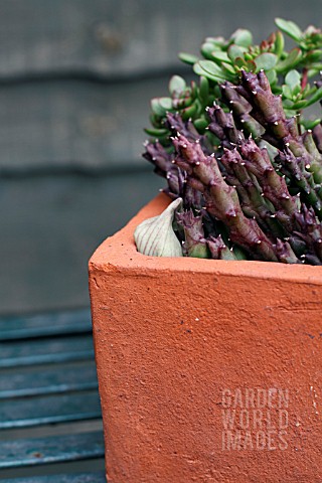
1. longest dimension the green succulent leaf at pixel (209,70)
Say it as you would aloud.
eighteen millimetres
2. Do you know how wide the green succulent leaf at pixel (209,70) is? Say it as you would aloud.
eight millimetres
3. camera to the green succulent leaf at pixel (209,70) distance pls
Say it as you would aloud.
five hundred sixty-one millimetres
